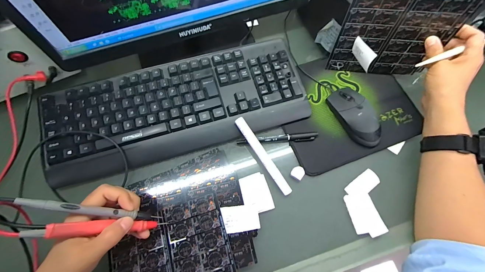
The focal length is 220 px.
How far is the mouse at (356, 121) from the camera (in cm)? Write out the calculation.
Edge pixels: (338, 89), (377, 145)
Physical span across the line of sight ≈ 11.8 cm
Apparent span = √((377 − 338)² + (145 − 89)²) = 68 px
Distance from the camera = focal length × physical span / apparent span = 220 × 11.8 / 68 = 38.2 cm
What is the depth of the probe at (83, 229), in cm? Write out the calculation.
Edge pixels: (18, 235), (166, 223)
Physical span across the line of sight ≈ 17.3 cm
Apparent span = √((166 − 18)² + (235 − 223)²) = 148 px
Distance from the camera = focal length × physical span / apparent span = 220 × 17.3 / 148 = 25.7 cm
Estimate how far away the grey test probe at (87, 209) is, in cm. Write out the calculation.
Edge pixels: (0, 199), (154, 217)
Physical span across the line of sight ≈ 17.5 cm
Apparent span = √((154 − 0)² + (217 − 199)²) = 155 px
Distance from the camera = focal length × physical span / apparent span = 220 × 17.5 / 155 = 24.8 cm
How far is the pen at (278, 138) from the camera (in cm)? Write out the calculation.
Edge pixels: (236, 142), (317, 135)
Physical span across the line of sight ≈ 14.0 cm
Apparent span = √((317 − 236)² + (142 − 135)²) = 81 px
Distance from the camera = focal length × physical span / apparent span = 220 × 14.0 / 81 = 38.0 cm
